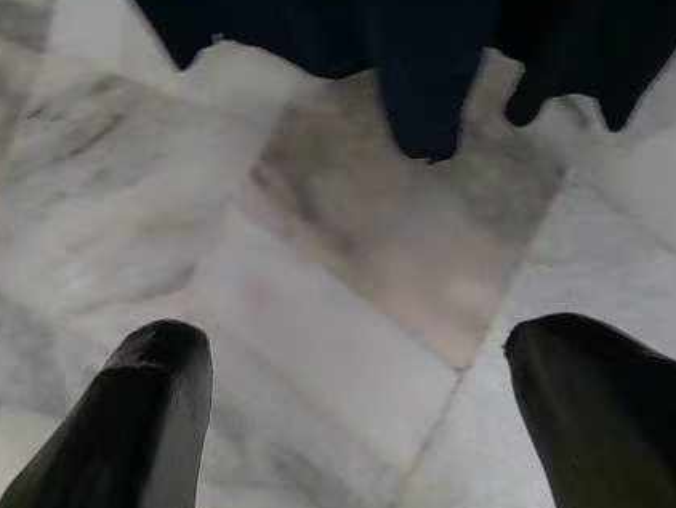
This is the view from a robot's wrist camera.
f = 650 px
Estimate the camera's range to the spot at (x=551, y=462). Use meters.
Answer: 0.094
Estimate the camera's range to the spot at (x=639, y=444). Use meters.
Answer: 0.070
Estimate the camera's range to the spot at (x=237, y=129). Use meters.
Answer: 0.774
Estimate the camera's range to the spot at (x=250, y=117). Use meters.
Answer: 0.774
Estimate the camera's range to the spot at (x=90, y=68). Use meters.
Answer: 0.835
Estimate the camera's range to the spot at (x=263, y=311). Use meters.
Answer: 0.705
